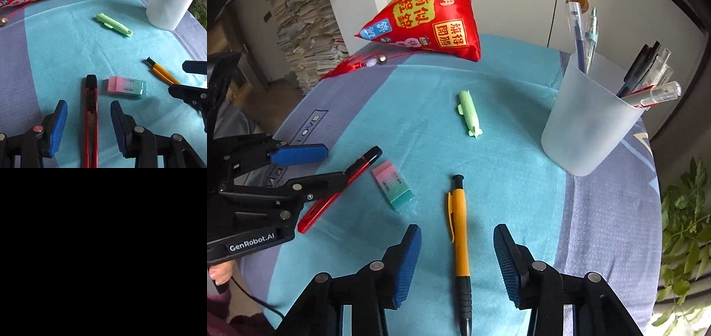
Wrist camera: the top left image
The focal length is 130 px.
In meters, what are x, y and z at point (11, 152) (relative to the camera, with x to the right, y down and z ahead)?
(-0.057, 0.047, 0.060)

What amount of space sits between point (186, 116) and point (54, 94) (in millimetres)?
174

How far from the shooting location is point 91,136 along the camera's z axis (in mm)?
132

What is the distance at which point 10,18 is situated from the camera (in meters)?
0.187

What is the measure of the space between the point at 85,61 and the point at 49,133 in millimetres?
112

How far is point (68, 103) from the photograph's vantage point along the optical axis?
5.68 inches

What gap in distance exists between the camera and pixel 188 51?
0.661 feet

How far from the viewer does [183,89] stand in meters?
0.124

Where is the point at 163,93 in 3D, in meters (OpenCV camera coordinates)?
(0.080, 0.014, 0.161)

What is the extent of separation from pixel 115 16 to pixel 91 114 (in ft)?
0.569

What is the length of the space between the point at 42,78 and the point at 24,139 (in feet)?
0.330

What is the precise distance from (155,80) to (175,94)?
0.038 m

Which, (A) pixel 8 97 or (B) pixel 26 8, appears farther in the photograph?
(B) pixel 26 8

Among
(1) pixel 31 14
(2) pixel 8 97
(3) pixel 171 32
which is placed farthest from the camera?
(3) pixel 171 32

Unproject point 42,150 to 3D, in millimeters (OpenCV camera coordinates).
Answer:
(-34, 40, 65)

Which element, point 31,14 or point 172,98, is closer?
point 172,98

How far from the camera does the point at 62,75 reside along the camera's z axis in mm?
157

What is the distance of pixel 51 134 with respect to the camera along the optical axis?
0.248ft

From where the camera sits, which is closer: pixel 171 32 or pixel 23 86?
pixel 23 86

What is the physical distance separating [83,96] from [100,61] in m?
0.052

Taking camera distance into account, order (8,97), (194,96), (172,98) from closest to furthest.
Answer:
1. (194,96)
2. (8,97)
3. (172,98)

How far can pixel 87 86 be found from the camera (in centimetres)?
14.8

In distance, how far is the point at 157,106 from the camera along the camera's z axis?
0.153 metres
